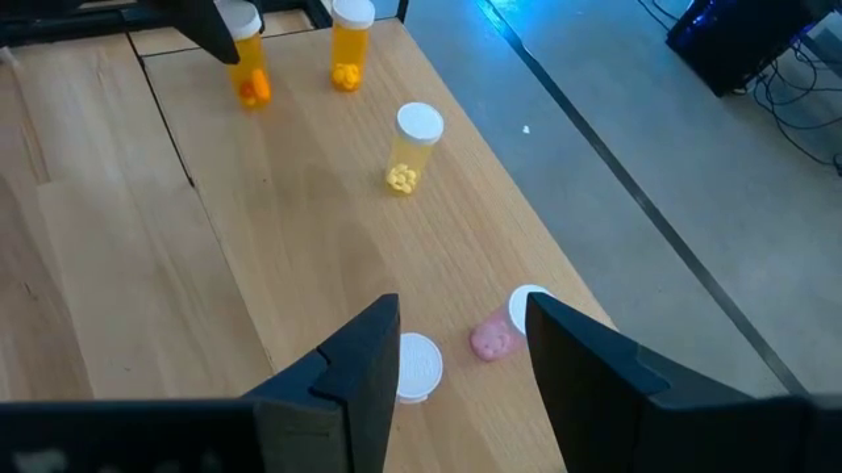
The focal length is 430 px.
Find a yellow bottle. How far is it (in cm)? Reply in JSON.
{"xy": [355, 19], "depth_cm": 26.2}
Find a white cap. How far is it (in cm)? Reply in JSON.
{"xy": [422, 365], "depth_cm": 17.3}
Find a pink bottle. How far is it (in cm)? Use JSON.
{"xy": [490, 340], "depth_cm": 23.6}
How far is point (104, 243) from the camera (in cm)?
36.2
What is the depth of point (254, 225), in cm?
24.7
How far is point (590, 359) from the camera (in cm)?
7.3
